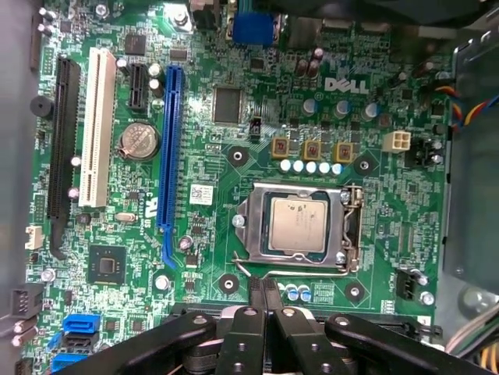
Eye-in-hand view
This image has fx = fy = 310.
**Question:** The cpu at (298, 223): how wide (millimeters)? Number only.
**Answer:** 32

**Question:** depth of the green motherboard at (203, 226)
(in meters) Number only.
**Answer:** 0.182

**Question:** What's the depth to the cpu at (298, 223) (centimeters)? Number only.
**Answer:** 17.8

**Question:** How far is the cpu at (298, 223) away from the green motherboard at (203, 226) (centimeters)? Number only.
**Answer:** 5.5

